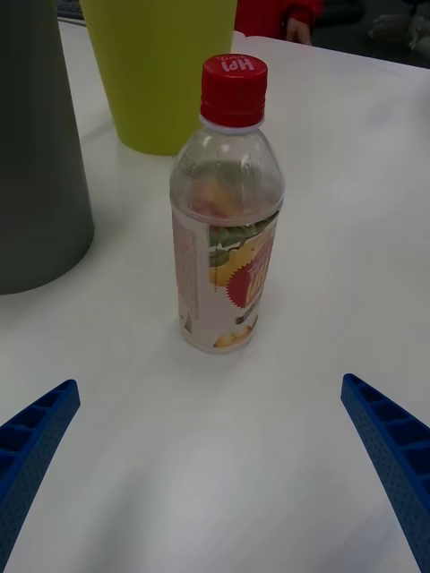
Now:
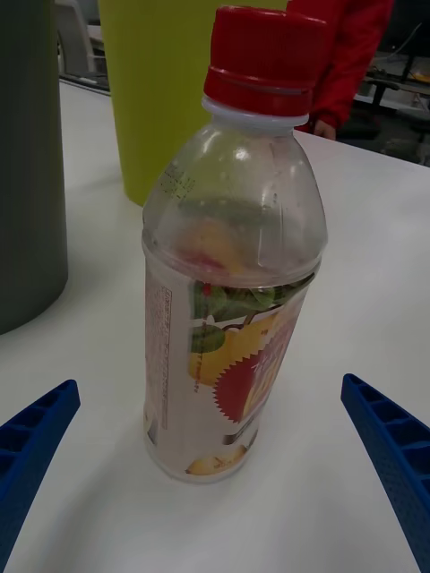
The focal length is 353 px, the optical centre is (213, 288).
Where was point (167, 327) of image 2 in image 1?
[193, 253]
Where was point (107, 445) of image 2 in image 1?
[158, 339]
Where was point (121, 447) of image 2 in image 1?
[167, 339]
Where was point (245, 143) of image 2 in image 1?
[228, 141]
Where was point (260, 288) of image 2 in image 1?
[247, 225]
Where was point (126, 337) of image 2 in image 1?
[152, 266]
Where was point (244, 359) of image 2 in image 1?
[242, 267]
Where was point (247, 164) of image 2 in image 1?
[230, 152]
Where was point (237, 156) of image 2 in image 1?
[224, 149]
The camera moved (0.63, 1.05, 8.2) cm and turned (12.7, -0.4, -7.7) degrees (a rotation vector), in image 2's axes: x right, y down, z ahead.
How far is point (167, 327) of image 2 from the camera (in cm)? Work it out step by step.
Same point in image 1: (193, 253)
Lens distortion: small
Without the rotation = (193, 253) rotated by (-12.7, 0.4, 7.7) degrees = (195, 329)
Disparity in x = 195 − 167 = 28 px
Pixels from centre = 195 − 213 = -18 px
Depth = (focal length × move right − pixels from centre × move ahead) / disparity = (353 × 0.63 − (-18) × 8.2) / 28 = (222.39 − (-147.6)) / 28 = 369.99 / 28 = 13.2 cm
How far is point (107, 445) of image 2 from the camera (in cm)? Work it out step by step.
Same point in image 1: (158, 339)
Lens distortion: small
Without the rotation = (158, 339) rotated by (-12.7, 0.4, 7.7) degrees = (145, 414)
Disparity in x = 145 − 107 = 38 px
Pixels from centre = 145 − 213 = -68 px
Depth = (focal length × move right − pixels from centre × move ahead) / disparity = (353 × 0.63 − (-68) × 8.2) / 38 = (222.39 − (-557.6)) / 38 = 779.99 / 38 = 20.5 cm
